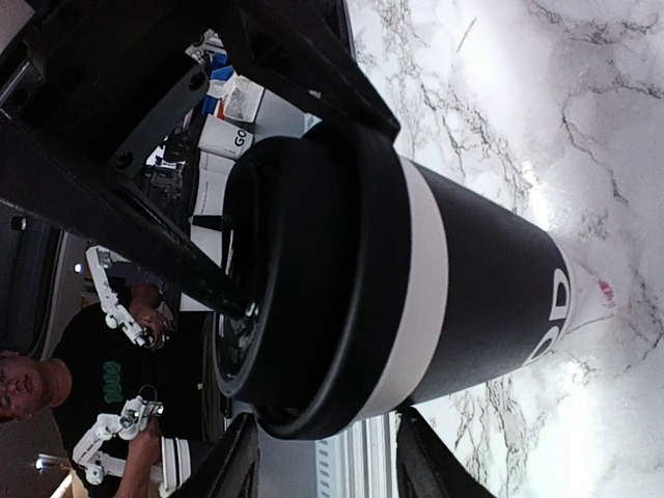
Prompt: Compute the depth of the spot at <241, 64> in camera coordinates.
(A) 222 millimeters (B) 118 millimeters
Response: B

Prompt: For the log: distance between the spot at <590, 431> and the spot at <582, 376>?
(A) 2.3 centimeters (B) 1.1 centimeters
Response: A

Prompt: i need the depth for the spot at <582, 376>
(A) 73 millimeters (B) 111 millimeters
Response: B

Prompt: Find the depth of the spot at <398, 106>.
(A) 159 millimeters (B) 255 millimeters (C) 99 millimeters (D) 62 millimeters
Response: B

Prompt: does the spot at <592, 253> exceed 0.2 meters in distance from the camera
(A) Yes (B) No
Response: B

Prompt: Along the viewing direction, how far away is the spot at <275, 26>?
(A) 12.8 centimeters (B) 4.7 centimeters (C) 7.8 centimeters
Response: C

